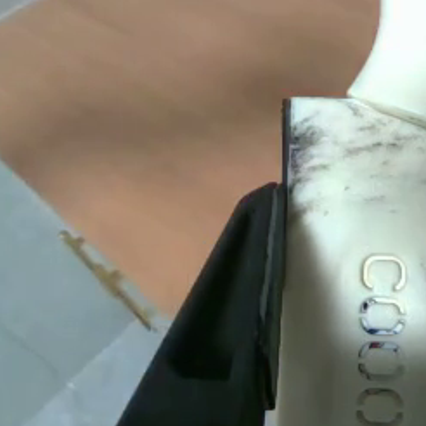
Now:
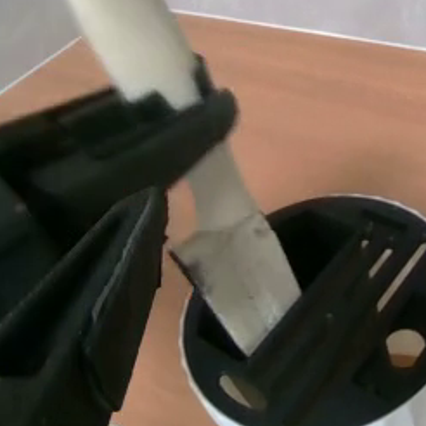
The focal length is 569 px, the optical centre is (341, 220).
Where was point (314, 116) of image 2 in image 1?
hidden
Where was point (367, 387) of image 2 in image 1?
out of view
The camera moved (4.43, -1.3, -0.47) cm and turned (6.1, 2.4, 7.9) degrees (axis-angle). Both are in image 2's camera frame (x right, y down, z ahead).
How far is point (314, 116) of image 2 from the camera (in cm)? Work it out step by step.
In image 1: hidden, so can't triangulate
Depth ≈ 75.2 cm
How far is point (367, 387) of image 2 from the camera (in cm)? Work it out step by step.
In image 1: out of view, so can't triangulate
Depth ≈ 25.2 cm
